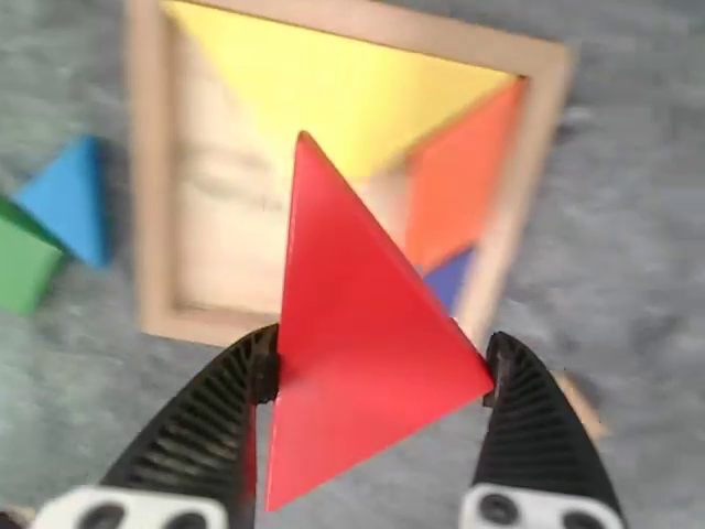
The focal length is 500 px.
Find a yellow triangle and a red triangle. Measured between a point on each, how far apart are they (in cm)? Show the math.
Yellow triangle: at (368, 98), depth ~ 14.7 cm
Red triangle: at (378, 364), depth ~ 11.1 cm
Gap across the image ~ 7.1 cm
Depth gap = 14.7 - 11.1 = 3.6 cm
Distance = sqrt(gap across the image**2 + depth gap**2) = sqrt(7.1**2 + 3.6**2) = 8.0 cm
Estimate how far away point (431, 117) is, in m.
0.149
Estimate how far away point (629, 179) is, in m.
0.164
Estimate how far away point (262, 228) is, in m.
0.174
